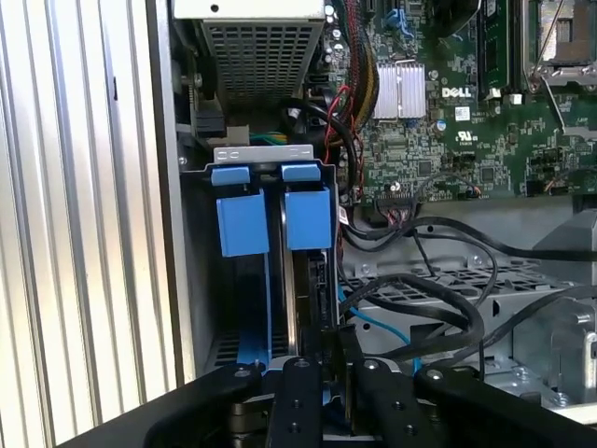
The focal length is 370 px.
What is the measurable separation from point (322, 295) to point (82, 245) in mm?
225

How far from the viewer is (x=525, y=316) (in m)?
0.227

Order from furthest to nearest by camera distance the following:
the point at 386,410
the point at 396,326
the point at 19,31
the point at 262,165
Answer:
the point at 19,31 > the point at 396,326 > the point at 262,165 > the point at 386,410

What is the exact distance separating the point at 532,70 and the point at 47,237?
1.422 feet

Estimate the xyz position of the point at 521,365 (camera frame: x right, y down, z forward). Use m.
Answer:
(0.146, 0.089, 0.239)

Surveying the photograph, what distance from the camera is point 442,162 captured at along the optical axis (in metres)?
0.314

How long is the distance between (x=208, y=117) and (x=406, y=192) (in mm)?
192

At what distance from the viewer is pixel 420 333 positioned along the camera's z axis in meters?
0.239

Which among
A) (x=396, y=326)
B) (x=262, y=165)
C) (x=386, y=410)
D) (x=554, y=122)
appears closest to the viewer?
(x=386, y=410)

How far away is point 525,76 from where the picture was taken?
318 mm

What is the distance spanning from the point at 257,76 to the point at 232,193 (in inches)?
3.60

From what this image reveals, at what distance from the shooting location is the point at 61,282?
0.300 metres

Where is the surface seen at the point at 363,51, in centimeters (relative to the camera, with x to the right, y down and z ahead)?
(4.1, -11.2, 23.2)

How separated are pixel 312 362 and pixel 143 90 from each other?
0.908 ft

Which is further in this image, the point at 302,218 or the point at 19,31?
the point at 19,31

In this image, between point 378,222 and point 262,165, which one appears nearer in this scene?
point 262,165

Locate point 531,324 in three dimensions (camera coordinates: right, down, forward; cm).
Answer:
(14.7, 6.0, 23.0)

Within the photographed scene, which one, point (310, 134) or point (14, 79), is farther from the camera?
point (14, 79)

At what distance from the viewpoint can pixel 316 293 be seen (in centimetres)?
17.7

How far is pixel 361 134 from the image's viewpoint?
0.304 m

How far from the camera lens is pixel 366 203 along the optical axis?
0.310 metres

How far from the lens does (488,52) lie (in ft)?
0.992

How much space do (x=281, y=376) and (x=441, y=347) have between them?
0.104 meters
